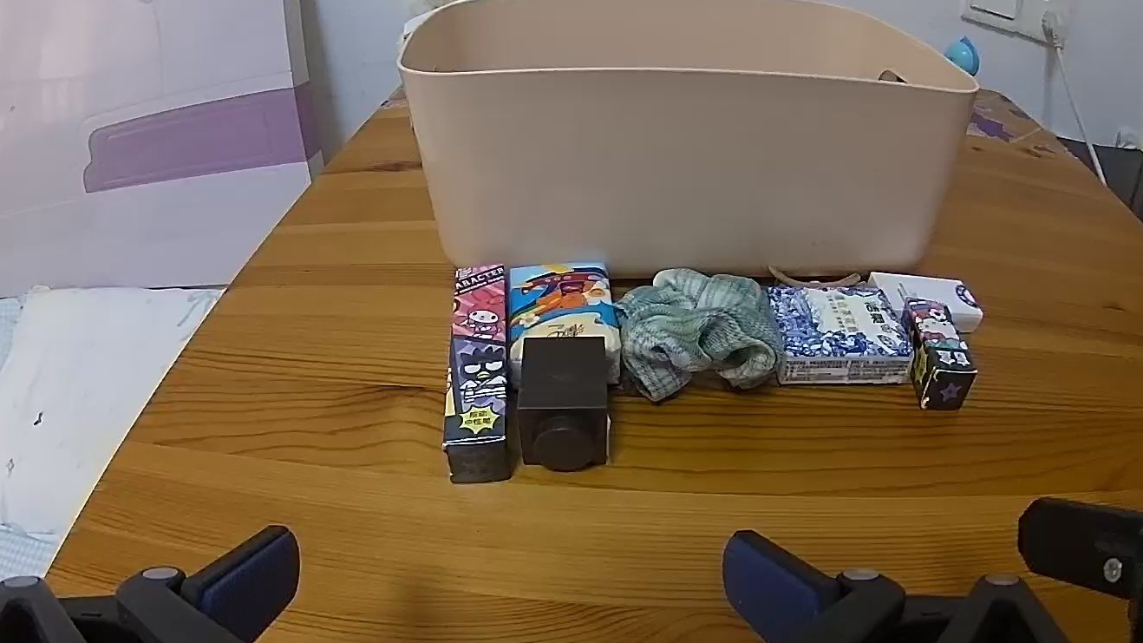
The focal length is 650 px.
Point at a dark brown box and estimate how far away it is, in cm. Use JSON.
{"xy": [563, 412], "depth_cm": 23.1}
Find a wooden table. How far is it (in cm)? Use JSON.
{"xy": [687, 508], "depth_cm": 23.2}
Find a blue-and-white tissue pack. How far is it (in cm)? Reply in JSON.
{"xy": [839, 334], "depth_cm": 26.0}
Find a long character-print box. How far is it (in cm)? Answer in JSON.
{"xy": [479, 369], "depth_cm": 26.0}
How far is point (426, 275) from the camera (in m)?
0.357
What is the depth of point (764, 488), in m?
0.234
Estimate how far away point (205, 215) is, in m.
0.775
